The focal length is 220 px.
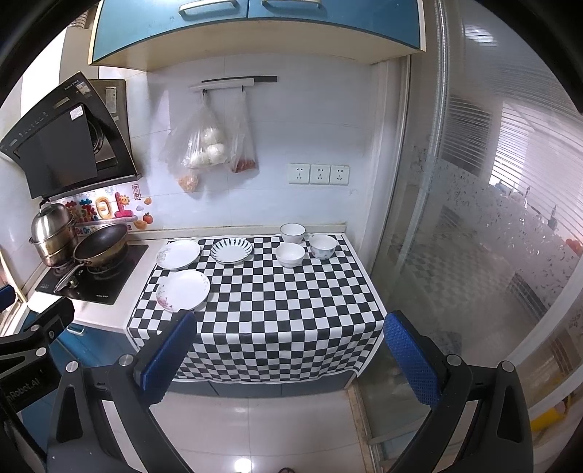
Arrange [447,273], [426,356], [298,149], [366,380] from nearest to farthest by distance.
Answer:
1. [426,356]
2. [447,273]
3. [298,149]
4. [366,380]

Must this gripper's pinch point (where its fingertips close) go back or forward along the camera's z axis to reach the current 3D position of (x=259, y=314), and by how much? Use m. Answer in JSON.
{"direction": "forward", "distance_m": 0.607}

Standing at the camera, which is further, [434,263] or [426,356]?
[434,263]

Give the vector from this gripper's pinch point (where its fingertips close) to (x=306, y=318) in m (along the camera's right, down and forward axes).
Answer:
(0.054, 0.201, 0.604)

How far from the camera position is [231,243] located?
1.072 m

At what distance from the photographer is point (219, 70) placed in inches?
26.47

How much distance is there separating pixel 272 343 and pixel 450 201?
0.723 meters

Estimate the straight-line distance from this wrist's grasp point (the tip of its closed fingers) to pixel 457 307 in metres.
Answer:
0.655

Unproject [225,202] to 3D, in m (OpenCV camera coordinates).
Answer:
(-0.315, -0.217, 1.040)

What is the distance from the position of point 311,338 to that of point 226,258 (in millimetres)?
516

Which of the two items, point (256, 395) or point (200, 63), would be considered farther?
point (256, 395)

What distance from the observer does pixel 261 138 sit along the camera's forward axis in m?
0.876

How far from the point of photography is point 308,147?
920 mm

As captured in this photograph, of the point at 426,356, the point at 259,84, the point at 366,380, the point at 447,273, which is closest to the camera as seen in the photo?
the point at 426,356

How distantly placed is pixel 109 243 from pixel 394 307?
1.427 metres

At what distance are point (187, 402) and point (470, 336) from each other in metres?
1.516

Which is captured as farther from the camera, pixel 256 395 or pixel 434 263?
pixel 256 395

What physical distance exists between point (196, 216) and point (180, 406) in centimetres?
119.5

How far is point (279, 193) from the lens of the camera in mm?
1041

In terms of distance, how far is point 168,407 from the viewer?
1.016 meters

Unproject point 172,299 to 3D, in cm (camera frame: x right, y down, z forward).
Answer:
(-44.6, 19.7, 75.1)

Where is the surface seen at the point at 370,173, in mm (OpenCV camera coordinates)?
(359, -336, 927)

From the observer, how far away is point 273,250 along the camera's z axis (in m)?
1.044

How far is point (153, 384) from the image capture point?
2.40 inches

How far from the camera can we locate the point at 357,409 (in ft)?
3.581

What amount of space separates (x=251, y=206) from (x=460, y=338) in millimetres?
1020

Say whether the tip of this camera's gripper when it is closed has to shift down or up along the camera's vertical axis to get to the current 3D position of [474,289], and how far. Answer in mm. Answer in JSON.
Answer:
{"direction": "down", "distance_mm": 79}
